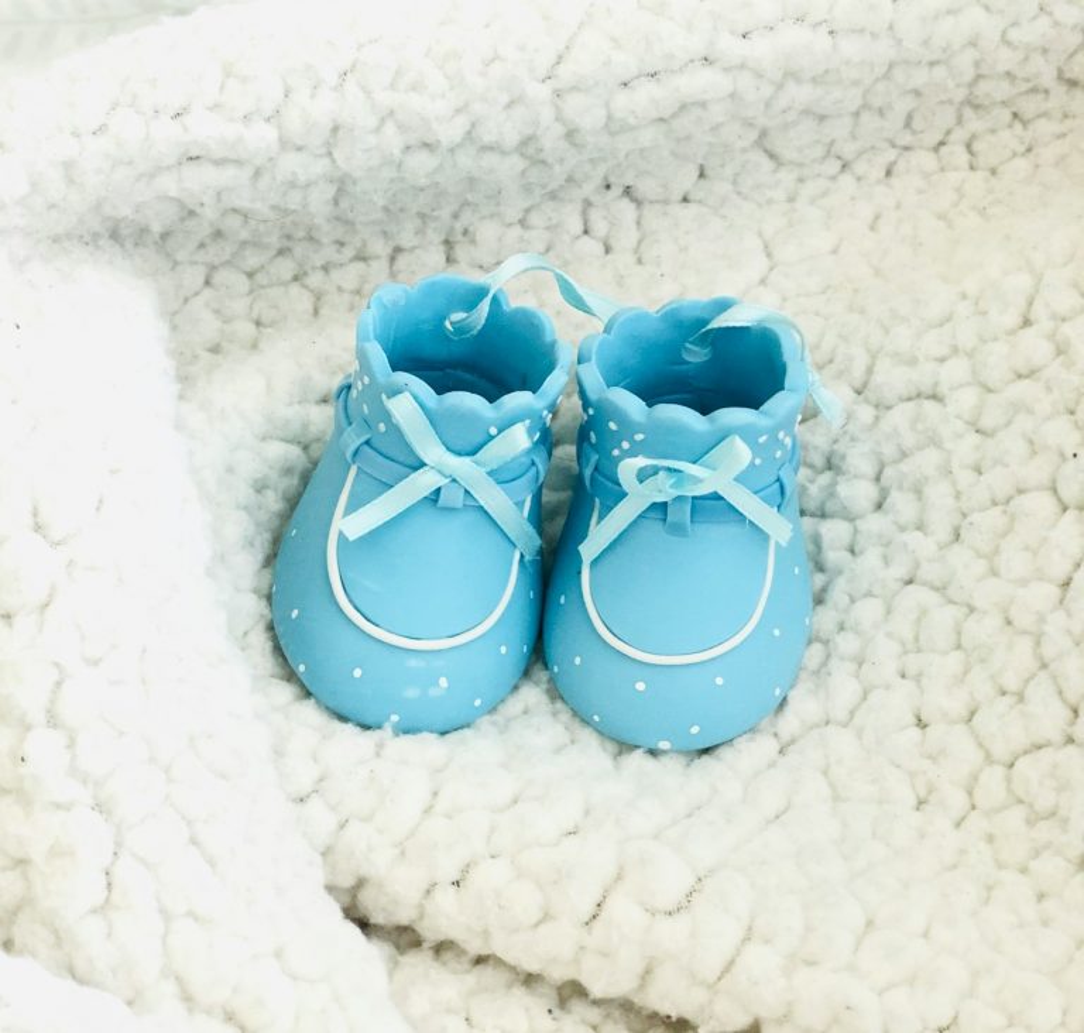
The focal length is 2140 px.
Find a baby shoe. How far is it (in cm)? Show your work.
Location: (424, 510)
Edge pixels: (377, 726), (474, 281)
Size in the image = √((474 - 377)² + (726 - 281)²) = 455 px
Actual size ≈ 5.8 cm
Depth = focal length × actual size / size in the image = 2140 × 5.8 / 455 = 27.3 cm
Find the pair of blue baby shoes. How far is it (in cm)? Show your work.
Location: (628, 539)
Edge pixels: (281, 548), (793, 488)
Size in the image = √((793 - 281)² + (548 - 488)²) = 516 px
Actual size ≈ 6.5 cm
Depth = focal length × actual size / size in the image = 2140 × 6.5 / 516 = 27.0 cm
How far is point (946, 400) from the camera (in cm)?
29.1
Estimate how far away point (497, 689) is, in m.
0.276
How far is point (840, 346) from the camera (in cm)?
30.0
